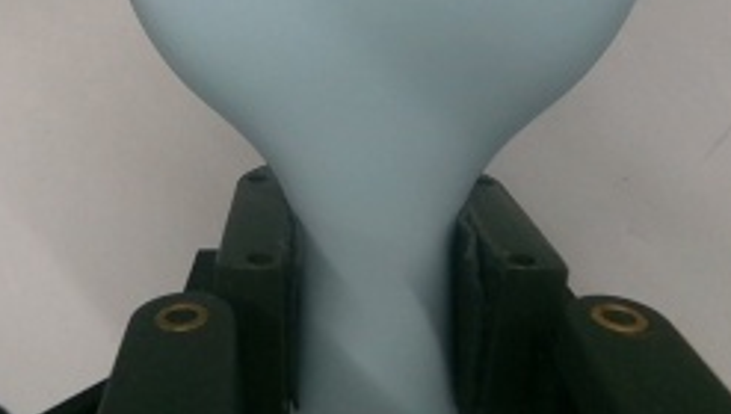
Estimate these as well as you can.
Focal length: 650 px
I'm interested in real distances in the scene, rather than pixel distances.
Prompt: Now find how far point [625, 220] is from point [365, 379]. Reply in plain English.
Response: 4 in

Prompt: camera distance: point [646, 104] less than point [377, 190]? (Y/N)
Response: N

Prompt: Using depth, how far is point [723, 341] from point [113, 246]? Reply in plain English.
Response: I'd say 6 in.

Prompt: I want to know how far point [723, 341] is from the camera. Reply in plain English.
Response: Close to 6 in.

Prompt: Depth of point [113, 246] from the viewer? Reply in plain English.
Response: That's 6 in.

